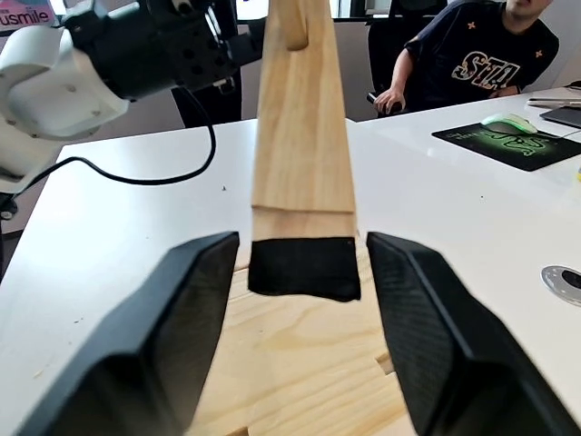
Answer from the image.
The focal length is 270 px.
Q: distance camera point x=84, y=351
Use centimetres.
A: 4.7 centimetres.
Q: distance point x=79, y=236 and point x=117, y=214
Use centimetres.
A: 5.7 centimetres.
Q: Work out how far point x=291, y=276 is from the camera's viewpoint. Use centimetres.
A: 9.3 centimetres.
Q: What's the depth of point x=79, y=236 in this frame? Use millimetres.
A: 369 millimetres.
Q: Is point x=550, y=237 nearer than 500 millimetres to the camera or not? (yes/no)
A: Yes.
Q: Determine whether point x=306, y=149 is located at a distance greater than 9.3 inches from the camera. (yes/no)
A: No.
